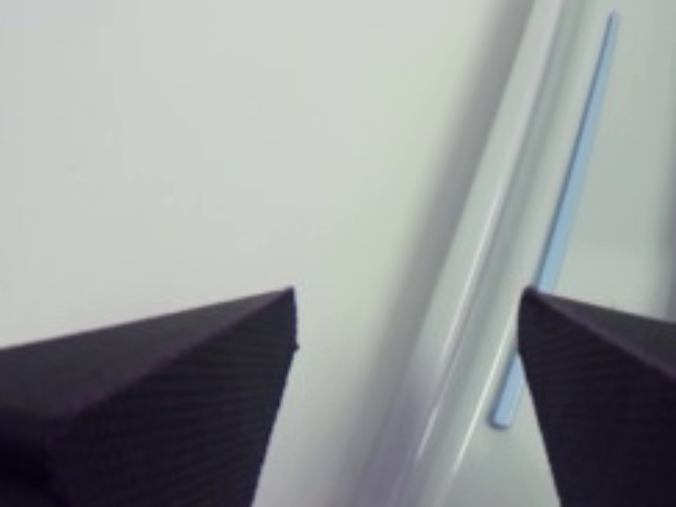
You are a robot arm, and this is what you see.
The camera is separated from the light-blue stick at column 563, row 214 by 8.4 inches.
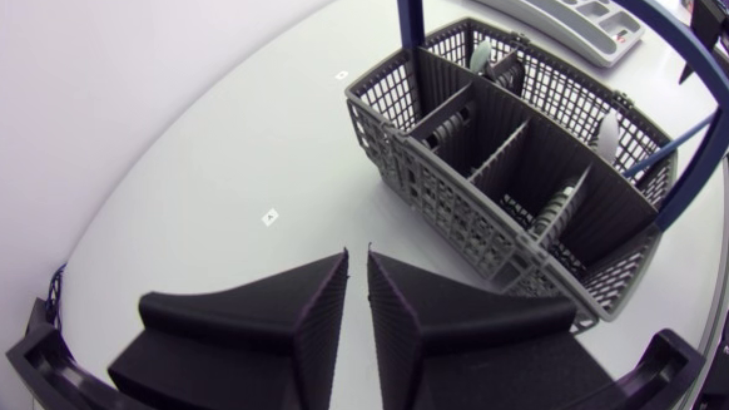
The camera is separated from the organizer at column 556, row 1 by 12.4 inches.
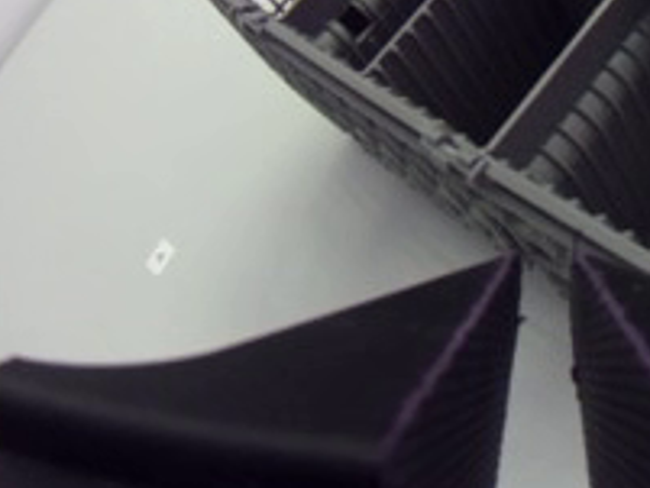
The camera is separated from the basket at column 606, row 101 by 7.0 inches.
